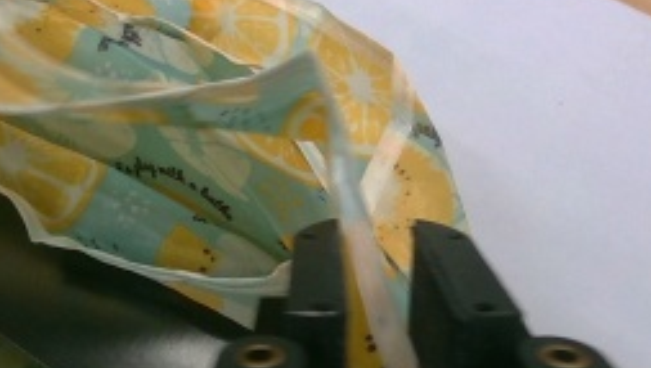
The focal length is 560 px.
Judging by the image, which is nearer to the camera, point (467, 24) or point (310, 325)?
point (310, 325)

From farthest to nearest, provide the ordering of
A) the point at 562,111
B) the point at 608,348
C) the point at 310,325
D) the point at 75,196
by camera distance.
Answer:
the point at 562,111 → the point at 608,348 → the point at 75,196 → the point at 310,325

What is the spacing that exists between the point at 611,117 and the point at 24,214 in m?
0.274

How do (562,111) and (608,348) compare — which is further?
(562,111)

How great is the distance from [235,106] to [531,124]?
18.6 cm

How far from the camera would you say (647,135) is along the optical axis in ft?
0.950

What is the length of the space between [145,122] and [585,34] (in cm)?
27.6

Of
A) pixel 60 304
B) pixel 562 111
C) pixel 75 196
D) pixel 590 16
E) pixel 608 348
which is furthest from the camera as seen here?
pixel 590 16

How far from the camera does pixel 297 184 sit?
16.0cm

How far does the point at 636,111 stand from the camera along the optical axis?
29.9cm

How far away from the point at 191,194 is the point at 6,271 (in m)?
0.053

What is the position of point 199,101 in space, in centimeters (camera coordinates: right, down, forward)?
(-3.3, -2.1, 14.9)

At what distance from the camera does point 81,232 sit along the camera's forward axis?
0.160 metres

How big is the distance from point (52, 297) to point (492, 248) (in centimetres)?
17.1

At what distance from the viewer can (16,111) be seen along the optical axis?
161mm

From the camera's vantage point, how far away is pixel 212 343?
0.137m

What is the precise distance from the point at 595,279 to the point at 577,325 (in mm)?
26

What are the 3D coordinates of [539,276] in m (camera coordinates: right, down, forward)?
(0.090, 0.039, 0.231)

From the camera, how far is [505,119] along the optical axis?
0.929ft

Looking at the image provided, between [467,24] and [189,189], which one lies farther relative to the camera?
[467,24]

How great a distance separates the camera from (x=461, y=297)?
0.078m

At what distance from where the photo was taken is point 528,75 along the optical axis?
30.5cm

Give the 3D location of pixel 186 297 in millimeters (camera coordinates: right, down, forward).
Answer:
(-37, 30, 148)
